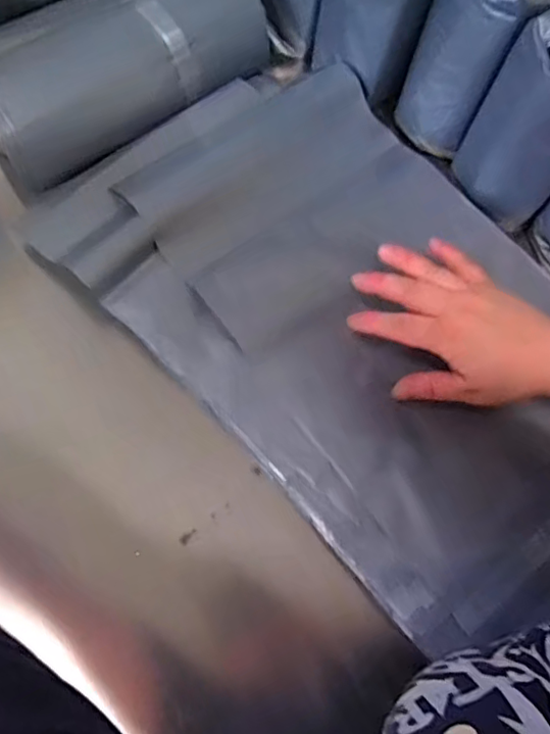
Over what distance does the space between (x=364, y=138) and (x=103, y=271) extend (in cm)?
29.0

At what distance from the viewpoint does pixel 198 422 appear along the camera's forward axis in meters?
0.457

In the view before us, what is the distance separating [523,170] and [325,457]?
29.7cm

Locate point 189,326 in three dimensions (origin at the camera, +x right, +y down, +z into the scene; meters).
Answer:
(-0.069, -0.033, 0.467)

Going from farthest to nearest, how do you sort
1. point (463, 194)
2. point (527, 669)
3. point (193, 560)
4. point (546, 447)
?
point (463, 194) > point (546, 447) > point (193, 560) > point (527, 669)

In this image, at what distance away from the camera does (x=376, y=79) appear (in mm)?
568

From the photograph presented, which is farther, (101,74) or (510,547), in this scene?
(101,74)

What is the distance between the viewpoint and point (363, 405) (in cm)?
46.6

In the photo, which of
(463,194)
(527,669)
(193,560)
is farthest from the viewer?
(463,194)

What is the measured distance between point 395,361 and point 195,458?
0.578 feet

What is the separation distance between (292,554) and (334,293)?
212 millimetres

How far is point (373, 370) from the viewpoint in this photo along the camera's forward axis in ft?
1.560

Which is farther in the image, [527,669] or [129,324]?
[129,324]

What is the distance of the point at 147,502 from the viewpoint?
43.1 cm

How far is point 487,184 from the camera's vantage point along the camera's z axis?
0.534 meters

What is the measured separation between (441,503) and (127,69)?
45.7 centimetres

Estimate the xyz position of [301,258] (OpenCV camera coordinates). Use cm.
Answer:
(2.2, -9.3, 50.3)

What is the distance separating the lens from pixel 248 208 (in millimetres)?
507

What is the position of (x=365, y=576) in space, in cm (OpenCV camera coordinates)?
(6.4, 14.7, 41.9)

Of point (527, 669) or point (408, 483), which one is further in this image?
point (408, 483)

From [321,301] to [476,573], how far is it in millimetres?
236

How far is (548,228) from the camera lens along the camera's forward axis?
53.6 cm

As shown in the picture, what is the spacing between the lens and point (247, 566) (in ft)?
1.424
